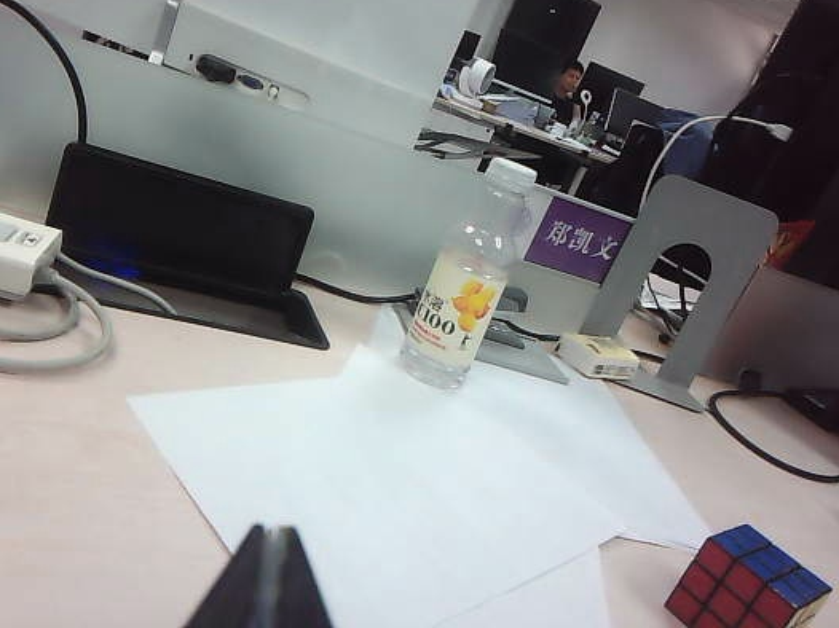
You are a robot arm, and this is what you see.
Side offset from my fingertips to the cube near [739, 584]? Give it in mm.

right by 239

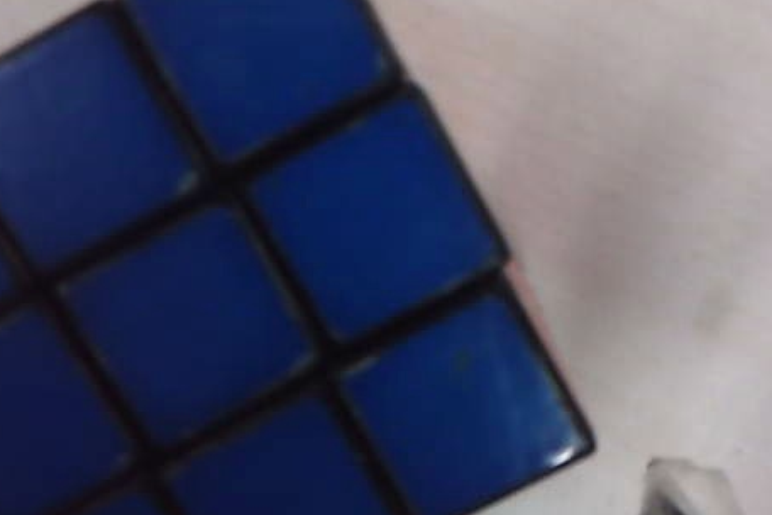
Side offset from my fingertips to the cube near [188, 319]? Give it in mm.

left by 11

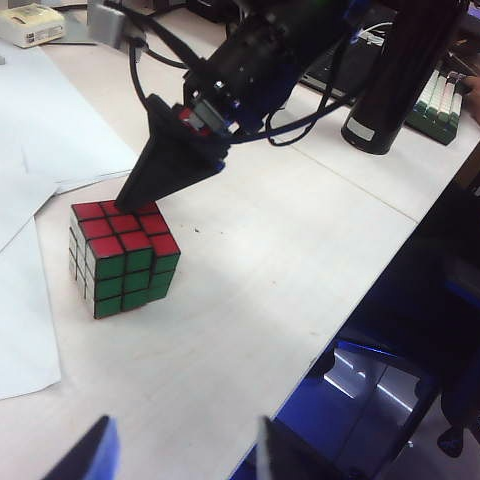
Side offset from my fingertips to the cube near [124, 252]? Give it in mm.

left by 58

